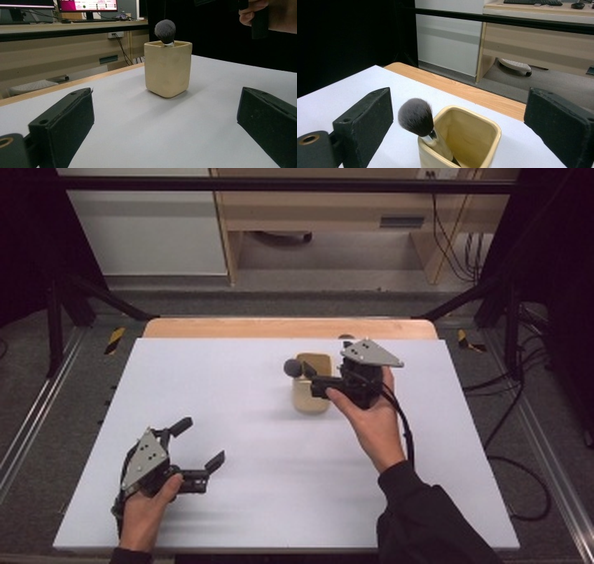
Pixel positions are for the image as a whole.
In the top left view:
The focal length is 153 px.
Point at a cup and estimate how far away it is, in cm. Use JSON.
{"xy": [168, 70], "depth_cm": 29.3}
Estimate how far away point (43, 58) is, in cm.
119.5
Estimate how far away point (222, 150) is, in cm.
19.7
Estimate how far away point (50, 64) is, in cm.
124.9
